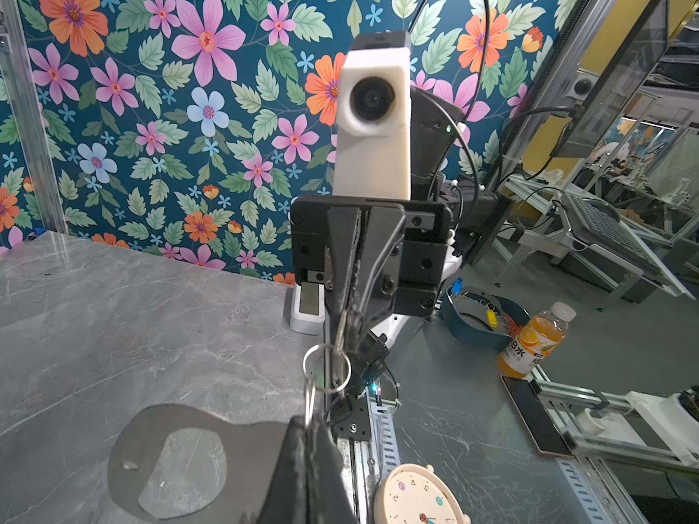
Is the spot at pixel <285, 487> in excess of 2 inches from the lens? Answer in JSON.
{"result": true}
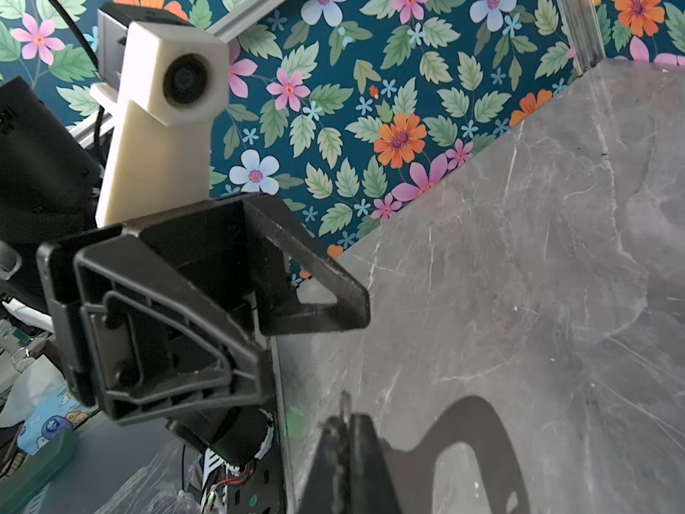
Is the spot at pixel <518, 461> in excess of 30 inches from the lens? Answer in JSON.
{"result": false}
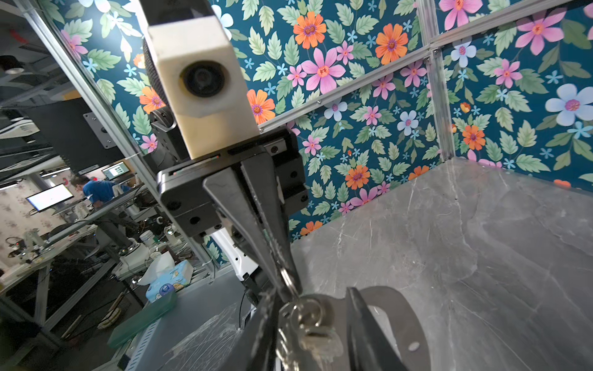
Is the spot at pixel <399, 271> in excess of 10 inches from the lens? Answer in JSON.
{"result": true}
